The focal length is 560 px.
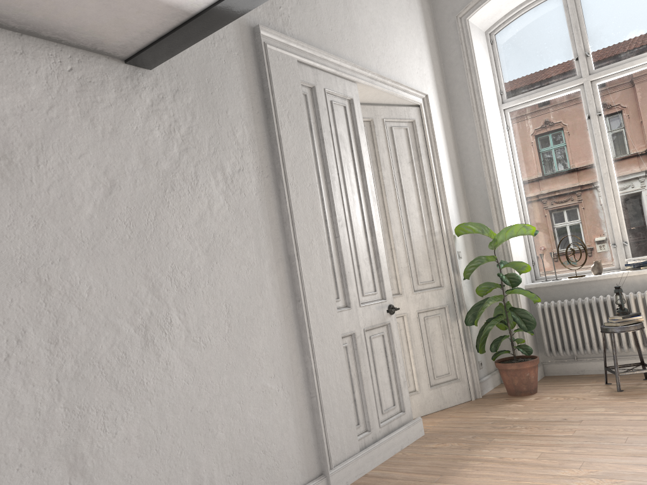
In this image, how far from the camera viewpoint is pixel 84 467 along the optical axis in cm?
222

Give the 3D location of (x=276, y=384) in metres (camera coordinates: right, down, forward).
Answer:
(-0.27, 0.77, 3.16)

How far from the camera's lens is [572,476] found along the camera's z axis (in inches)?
120

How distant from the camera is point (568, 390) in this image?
495 cm

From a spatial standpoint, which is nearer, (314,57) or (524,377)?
(314,57)

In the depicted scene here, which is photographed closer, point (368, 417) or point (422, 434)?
point (368, 417)

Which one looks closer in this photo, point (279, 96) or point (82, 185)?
point (82, 185)

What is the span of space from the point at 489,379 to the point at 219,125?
377 cm

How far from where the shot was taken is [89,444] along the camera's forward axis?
225 cm

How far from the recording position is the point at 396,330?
4338 mm

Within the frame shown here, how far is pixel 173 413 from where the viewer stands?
8.51 ft

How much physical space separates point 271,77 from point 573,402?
3.46 metres

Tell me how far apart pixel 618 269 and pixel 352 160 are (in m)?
3.05

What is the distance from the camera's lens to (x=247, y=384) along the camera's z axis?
2987 mm

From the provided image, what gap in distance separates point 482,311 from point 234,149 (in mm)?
2929

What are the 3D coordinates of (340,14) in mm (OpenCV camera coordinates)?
(138, -1855, 4455)

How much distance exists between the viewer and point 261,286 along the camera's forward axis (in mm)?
3202

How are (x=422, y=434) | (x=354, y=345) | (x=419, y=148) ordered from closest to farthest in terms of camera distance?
1. (x=354, y=345)
2. (x=422, y=434)
3. (x=419, y=148)

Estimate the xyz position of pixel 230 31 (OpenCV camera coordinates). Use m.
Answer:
(-0.56, -1.30, 3.37)

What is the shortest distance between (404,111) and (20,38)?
11.8 feet

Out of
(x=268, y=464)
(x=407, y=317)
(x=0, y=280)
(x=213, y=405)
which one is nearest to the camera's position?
(x=0, y=280)

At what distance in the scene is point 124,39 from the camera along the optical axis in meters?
2.51

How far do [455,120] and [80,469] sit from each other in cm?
491
